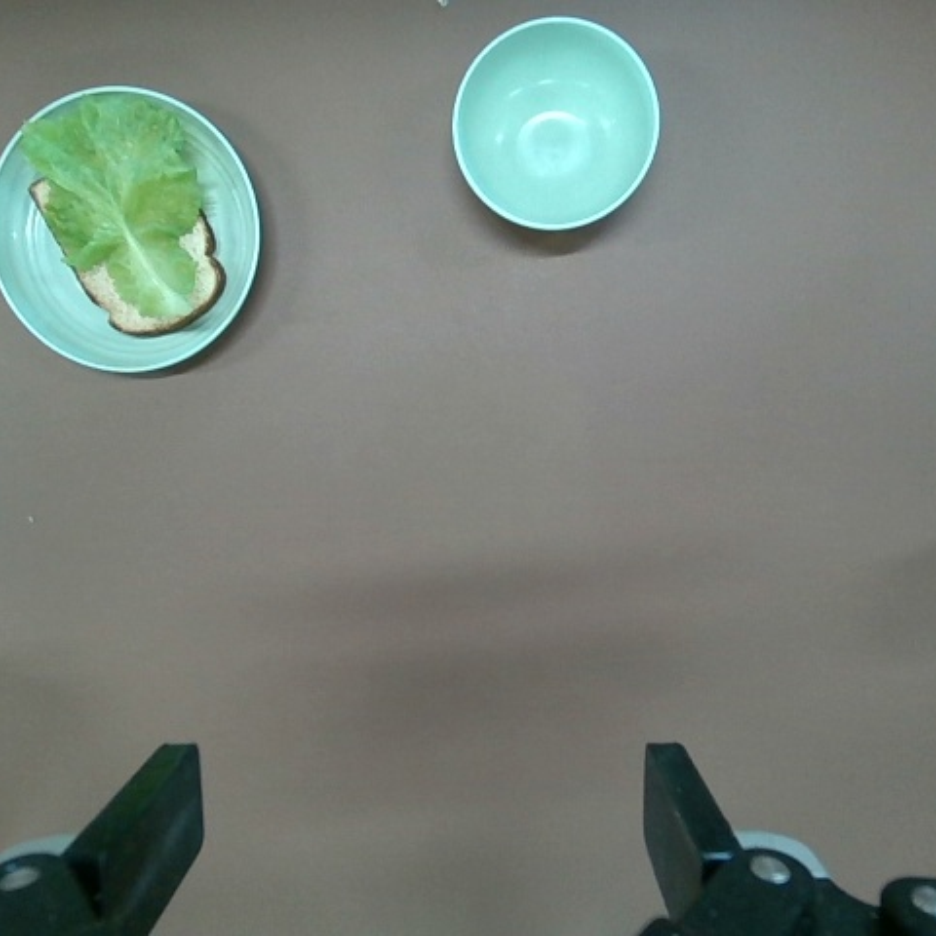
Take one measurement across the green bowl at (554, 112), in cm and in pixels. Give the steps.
Actual size: about 13.6 cm
Edges: (453, 123), (658, 123)
Apparent size = 658 - 453 = 205 px
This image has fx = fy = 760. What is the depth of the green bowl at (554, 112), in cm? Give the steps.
Depth = focal length * actual size / apparent size = 760 * 13.6 / 205 = 50.4 cm
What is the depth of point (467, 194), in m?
0.550
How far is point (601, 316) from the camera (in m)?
0.556
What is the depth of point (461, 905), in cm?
61.1
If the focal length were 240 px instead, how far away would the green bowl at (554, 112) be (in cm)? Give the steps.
Depth = focal length * actual size / apparent size = 240 * 13.6 / 205 = 15.9 cm
